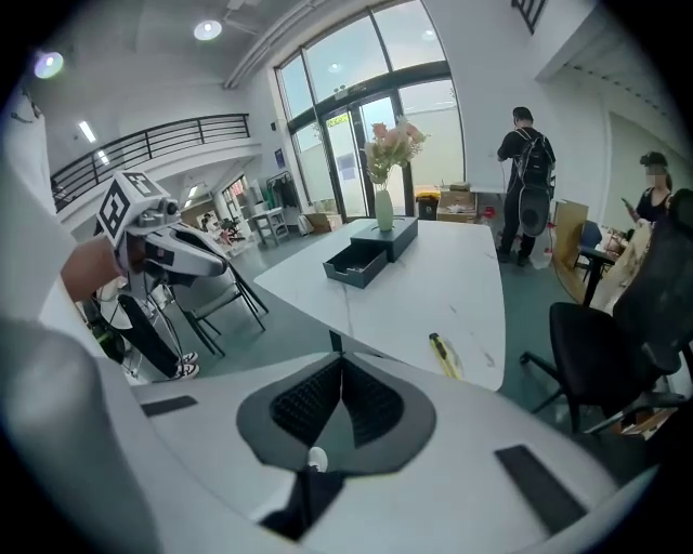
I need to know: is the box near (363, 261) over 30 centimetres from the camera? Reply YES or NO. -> YES
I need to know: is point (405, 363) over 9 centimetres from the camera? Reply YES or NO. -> YES
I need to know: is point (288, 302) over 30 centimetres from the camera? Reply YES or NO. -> YES
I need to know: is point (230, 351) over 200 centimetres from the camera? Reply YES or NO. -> NO
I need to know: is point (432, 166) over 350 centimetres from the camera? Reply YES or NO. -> NO
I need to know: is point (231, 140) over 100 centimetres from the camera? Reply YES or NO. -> YES
